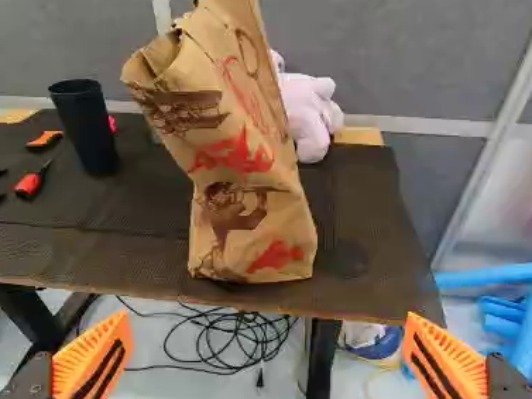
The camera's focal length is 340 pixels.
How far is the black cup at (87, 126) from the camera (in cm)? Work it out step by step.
True span ≈ 7.6 cm
Edges: (67, 132), (108, 121)
Span in the image = √((108 - 67)² + (132 - 121)²) = 42 px
Depth = focal length × true span / span in the image = 340 × 7.6 / 42 = 61.5 cm
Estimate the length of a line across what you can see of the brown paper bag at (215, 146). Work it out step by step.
True span ≈ 31.2 cm
Edges: (183, 16), (250, 281)
Span in the image = √((250 - 183)² + (281 - 16)²) = 273 px
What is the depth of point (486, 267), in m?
1.202
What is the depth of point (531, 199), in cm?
101.6
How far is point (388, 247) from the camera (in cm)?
55.7
